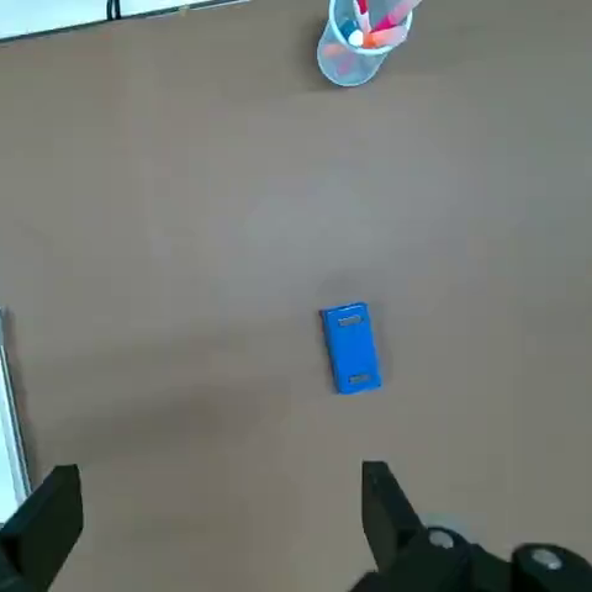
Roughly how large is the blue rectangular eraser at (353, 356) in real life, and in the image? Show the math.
Real span: about 10.8 cm
Endpoints: (343, 305), (360, 389)
Span in pixels = sqrt((360 - 343)^2 + (389 - 305)^2) = 86 px
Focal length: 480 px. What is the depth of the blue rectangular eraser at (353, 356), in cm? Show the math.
Distance = focal length * real span / span in pixels = 480 * 10.8 / 86 = 60.3 cm
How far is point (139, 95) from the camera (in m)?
0.600
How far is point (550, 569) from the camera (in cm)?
8.6
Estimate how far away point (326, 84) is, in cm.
60.1
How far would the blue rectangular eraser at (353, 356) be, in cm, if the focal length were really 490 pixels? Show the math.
Distance = focal length * real span / span in pixels = 490 * 10.8 / 86 = 61.5 cm
